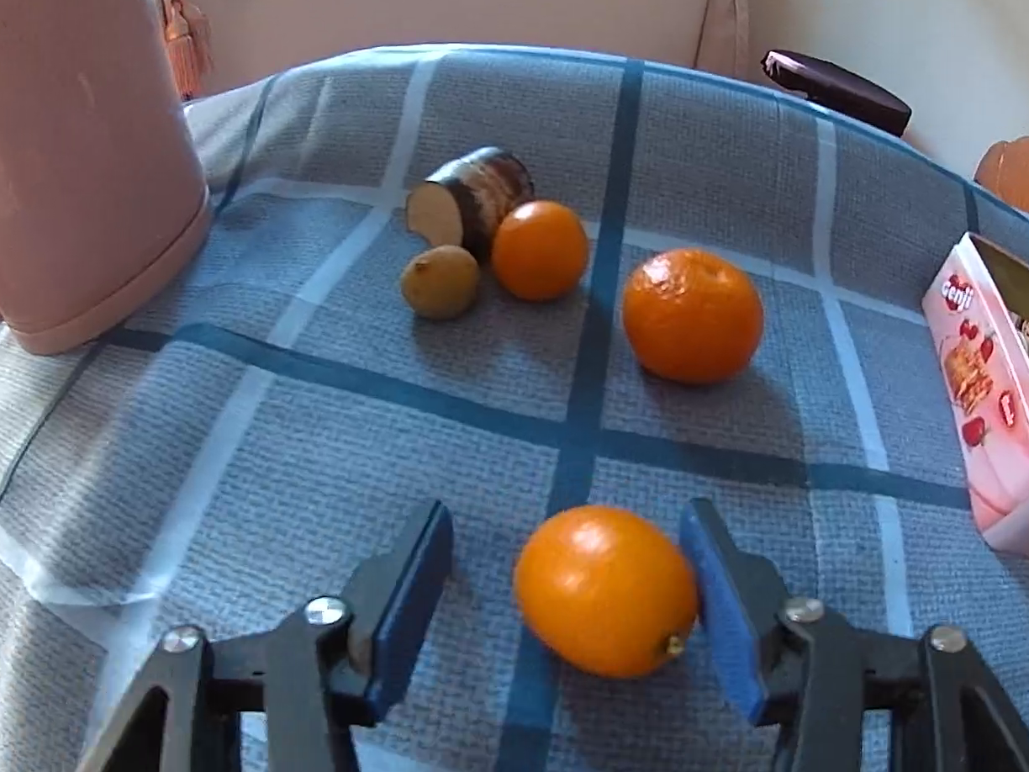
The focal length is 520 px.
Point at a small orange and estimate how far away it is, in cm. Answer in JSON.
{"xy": [607, 591], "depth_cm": 9.0}
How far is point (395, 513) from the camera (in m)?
0.128
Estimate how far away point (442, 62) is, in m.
0.223
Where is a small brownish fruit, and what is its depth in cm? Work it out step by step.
Location: (440, 282)
Edge pixels: (400, 282), (479, 282)
Span in pixels = 479 - 400 = 79 px
True span ≈ 2.7 cm
Distance from the camera = focal length × true span / span in pixels = 520 × 2.7 / 79 = 17.8 cm
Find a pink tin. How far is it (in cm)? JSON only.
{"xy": [998, 393], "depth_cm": 14.6}
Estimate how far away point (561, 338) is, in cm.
17.8
